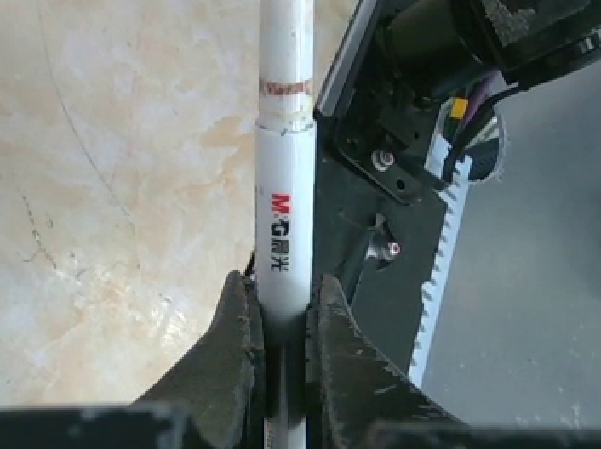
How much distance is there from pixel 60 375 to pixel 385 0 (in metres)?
0.306

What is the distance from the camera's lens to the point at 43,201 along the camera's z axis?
275mm

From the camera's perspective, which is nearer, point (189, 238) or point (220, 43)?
point (189, 238)

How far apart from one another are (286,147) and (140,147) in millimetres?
219

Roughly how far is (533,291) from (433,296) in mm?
111

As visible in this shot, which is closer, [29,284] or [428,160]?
[29,284]

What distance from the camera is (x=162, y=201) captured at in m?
0.311

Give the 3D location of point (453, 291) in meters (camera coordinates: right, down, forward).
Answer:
(0.096, 0.042, 0.422)

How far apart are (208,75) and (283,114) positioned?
0.831 ft

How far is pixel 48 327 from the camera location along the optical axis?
0.266 m

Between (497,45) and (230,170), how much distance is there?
156 mm

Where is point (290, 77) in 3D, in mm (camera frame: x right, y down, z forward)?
(-2, -22, 98)

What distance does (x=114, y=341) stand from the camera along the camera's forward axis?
282mm

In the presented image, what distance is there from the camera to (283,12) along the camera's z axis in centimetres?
9.4

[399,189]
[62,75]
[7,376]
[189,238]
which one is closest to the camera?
[7,376]

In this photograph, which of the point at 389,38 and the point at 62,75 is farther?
the point at 389,38

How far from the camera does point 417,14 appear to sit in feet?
1.294

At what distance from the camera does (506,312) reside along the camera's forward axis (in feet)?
1.484

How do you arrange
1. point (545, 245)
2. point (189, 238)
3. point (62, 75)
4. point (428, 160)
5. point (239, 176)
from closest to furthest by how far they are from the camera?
point (62, 75) → point (189, 238) → point (239, 176) → point (428, 160) → point (545, 245)

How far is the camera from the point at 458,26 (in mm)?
373

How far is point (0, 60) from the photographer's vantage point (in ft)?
0.904

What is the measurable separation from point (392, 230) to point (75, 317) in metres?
0.196

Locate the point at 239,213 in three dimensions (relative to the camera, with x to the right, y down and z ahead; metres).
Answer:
(-0.031, -0.006, 0.336)
